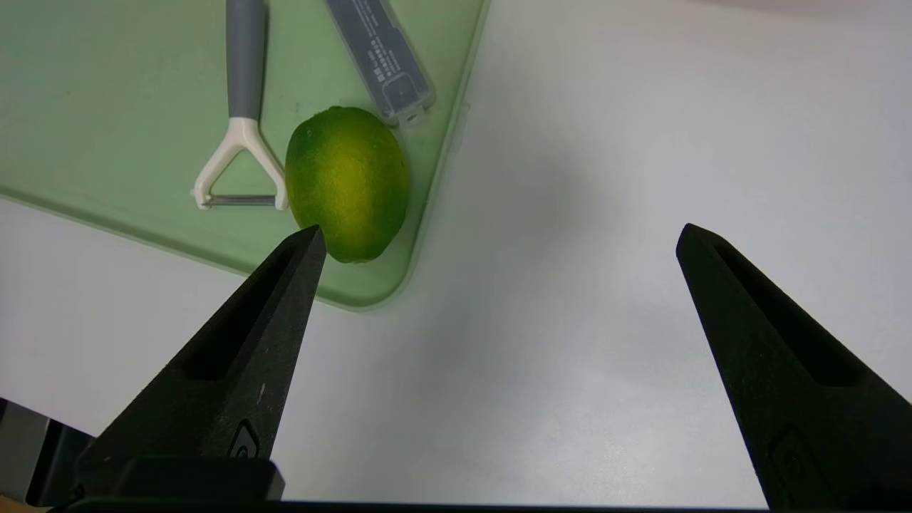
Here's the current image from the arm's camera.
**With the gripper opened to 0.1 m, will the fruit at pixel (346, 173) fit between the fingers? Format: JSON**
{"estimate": true}

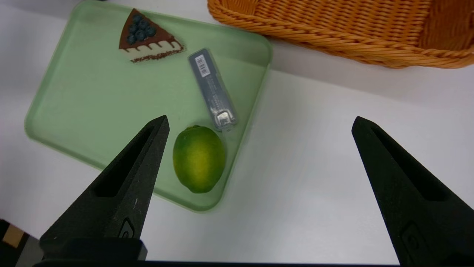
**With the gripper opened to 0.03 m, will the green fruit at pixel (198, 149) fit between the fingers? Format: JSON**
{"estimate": false}

